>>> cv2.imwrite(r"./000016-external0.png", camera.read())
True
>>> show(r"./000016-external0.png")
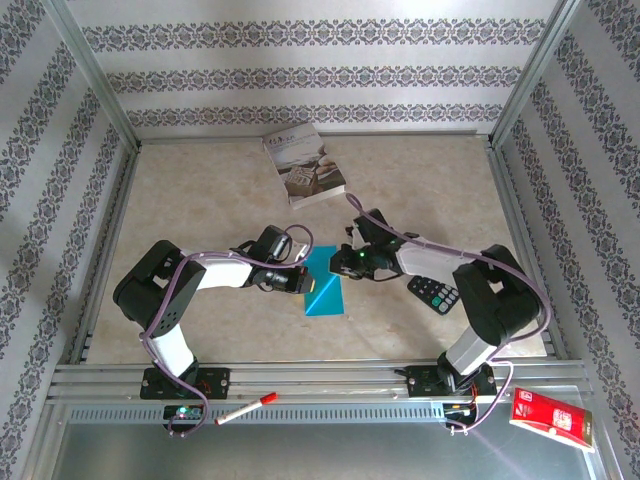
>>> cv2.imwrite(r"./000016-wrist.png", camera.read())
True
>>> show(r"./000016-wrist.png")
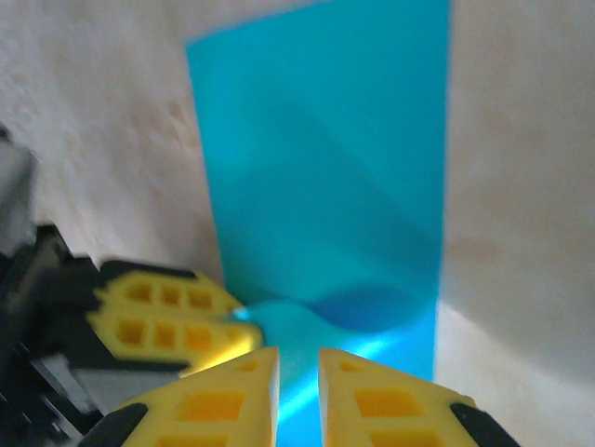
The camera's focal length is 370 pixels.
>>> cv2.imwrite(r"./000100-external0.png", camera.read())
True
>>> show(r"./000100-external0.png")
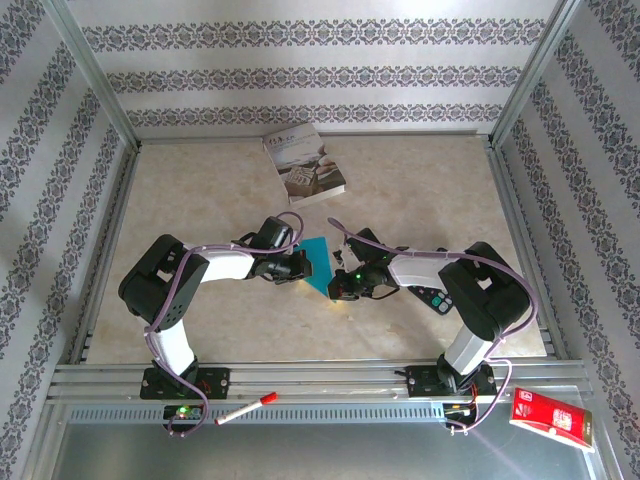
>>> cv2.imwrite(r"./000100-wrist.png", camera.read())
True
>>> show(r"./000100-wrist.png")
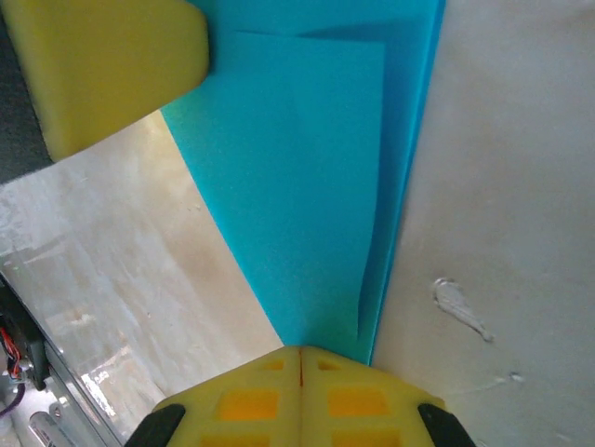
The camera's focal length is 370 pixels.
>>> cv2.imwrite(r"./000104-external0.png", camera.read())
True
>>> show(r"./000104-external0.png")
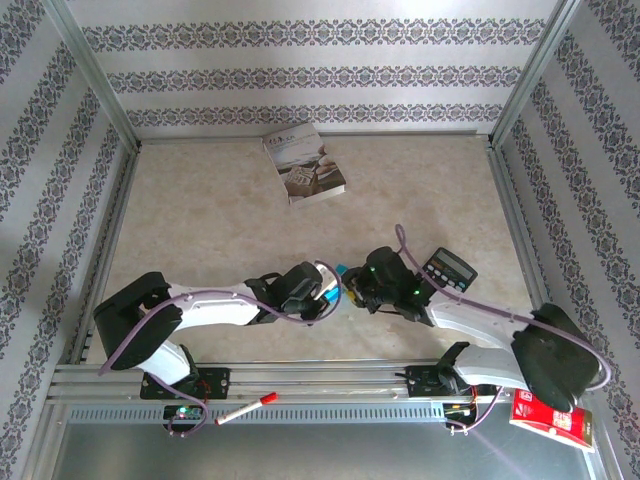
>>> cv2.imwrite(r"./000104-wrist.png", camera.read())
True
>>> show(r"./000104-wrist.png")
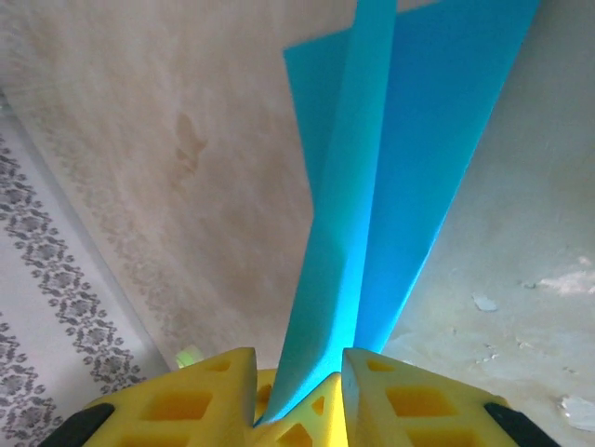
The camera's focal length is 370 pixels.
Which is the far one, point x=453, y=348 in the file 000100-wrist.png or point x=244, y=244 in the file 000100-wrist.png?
point x=244, y=244 in the file 000100-wrist.png

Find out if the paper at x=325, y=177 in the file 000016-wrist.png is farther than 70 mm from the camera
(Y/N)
Y

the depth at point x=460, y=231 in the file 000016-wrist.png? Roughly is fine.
about 96 mm

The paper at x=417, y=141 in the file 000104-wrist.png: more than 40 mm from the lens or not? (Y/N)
Y

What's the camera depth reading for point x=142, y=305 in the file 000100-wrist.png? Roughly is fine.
about 151 mm

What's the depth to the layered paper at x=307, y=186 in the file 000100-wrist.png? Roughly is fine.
about 78 mm

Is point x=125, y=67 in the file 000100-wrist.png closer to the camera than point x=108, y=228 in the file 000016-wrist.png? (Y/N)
Y

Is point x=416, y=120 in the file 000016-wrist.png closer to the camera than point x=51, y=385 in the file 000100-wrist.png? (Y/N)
Y

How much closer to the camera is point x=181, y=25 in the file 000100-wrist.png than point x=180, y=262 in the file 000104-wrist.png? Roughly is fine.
254 mm

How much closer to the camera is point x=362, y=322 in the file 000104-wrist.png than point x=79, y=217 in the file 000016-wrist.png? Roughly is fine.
129 mm

